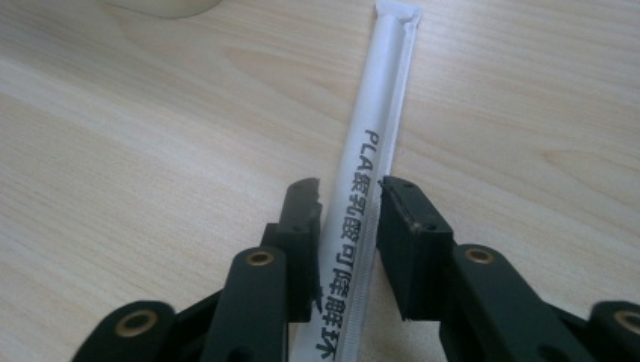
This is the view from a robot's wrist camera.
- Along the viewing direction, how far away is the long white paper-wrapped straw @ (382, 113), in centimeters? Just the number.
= 12.3
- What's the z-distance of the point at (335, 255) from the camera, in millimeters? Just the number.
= 90
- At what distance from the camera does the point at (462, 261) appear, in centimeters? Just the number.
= 6.5
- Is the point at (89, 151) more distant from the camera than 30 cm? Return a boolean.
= False
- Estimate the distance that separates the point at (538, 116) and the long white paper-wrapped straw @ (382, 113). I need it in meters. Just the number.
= 0.069
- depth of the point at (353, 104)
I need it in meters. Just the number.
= 0.135
